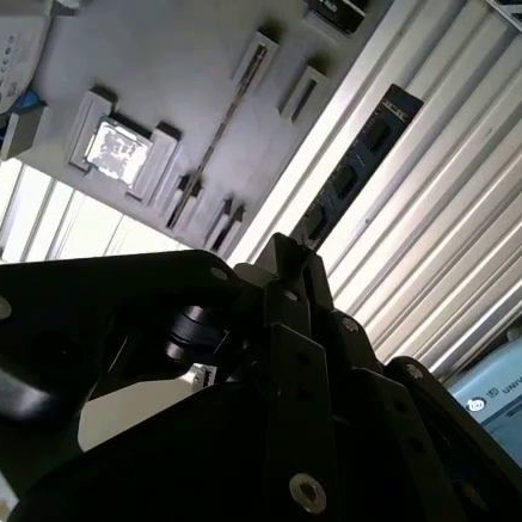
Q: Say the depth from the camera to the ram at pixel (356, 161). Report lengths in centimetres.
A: Approximately 14.3 cm.
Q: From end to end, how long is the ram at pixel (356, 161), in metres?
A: That's around 0.054 m.
